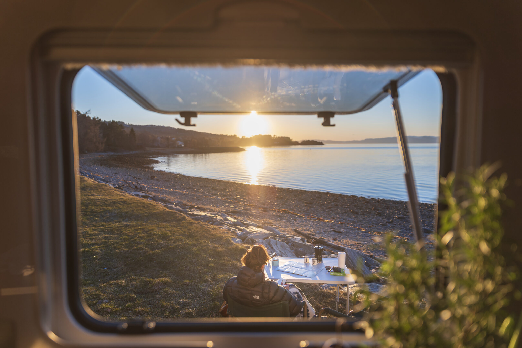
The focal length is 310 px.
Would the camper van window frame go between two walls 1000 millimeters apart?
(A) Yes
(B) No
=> A
